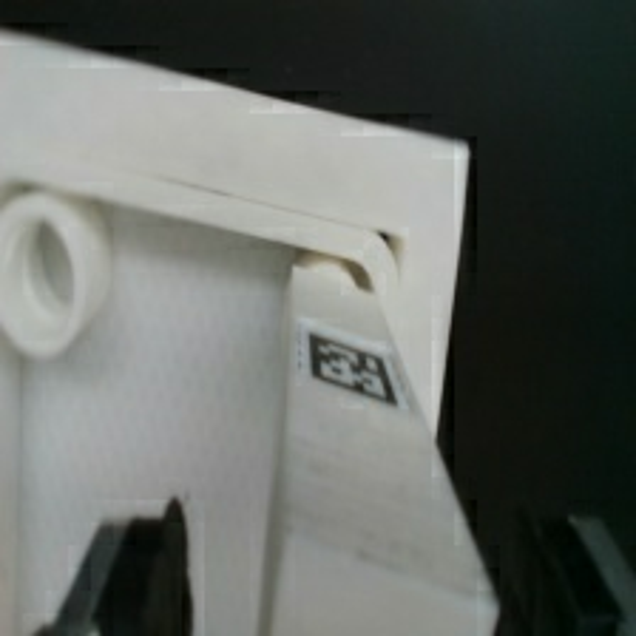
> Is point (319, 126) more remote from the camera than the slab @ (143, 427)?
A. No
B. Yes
A. No
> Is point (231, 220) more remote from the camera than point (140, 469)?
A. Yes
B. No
B. No
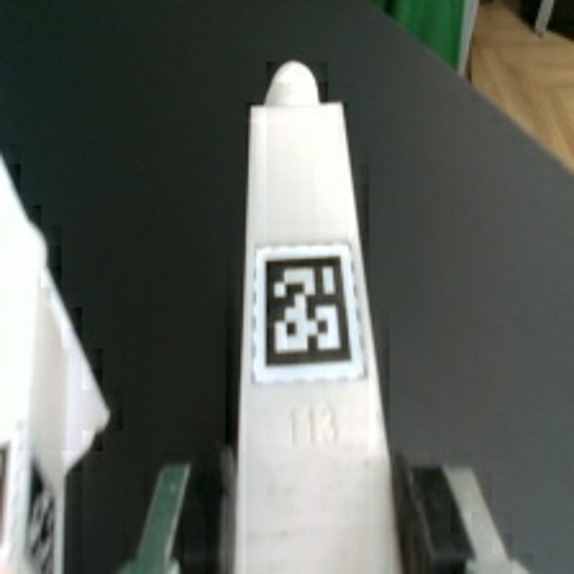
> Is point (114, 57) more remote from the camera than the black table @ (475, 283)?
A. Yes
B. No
A. Yes
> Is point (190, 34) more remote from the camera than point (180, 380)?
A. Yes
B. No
A. Yes
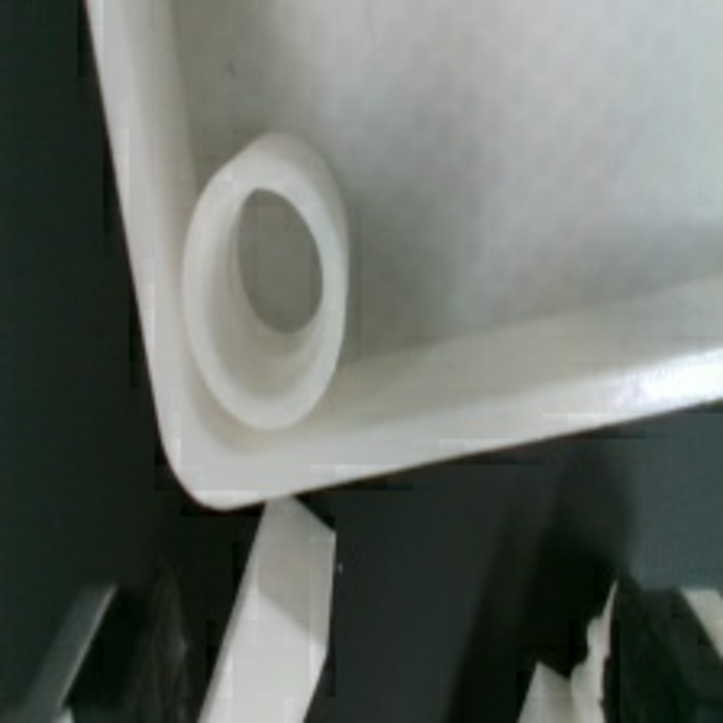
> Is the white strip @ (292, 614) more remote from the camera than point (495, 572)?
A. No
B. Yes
A. No
